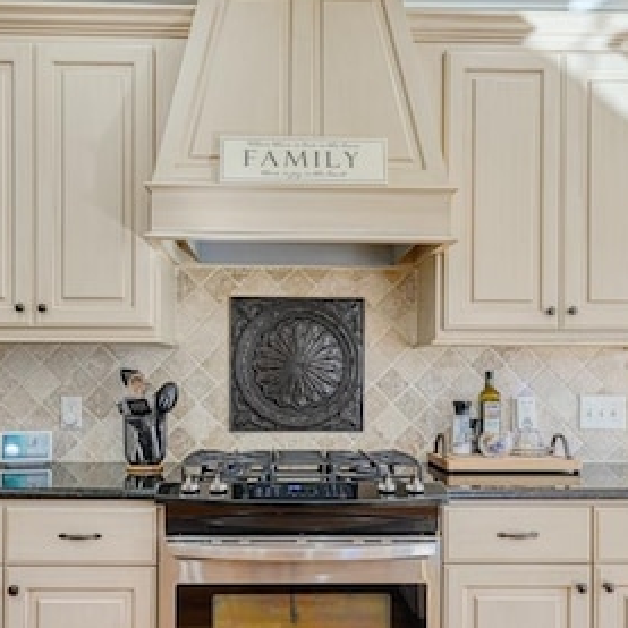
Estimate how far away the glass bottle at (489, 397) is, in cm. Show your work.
Edges: (488, 370), (490, 430)
Actual span ≈ 21.7 cm
Span in pixels = √((490 − 488)² + (430 − 370)²) = 60 px
Focal length ≈ 820 px
Distance = focal length × actual span ÷ span in pixels = 820 × 21.7 ÷ 60 = 296.6 cm
